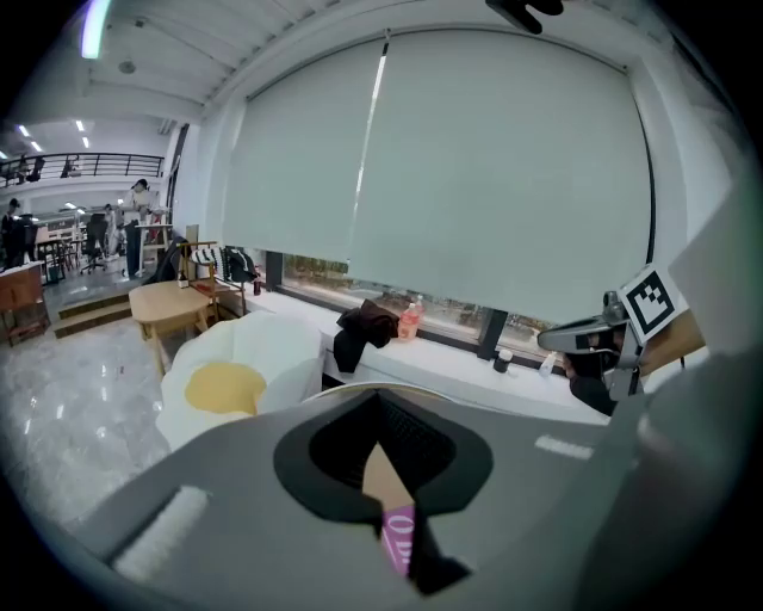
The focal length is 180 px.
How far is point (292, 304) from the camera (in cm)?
125.7
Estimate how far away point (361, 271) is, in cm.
97.4
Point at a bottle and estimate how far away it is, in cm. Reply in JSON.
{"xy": [411, 321], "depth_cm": 95.8}
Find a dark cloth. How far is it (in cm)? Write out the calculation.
Pixel: (364, 328)
Edges: (333, 354), (387, 310)
Size in the image = sqrt((387 - 333)^2 + (354 - 310)^2) = 70 px
Actual size: about 35.0 cm
Depth = focal length * actual size / size in the image = 180 * 35.0 / 70 = 90.0 cm
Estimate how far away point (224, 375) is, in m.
0.692
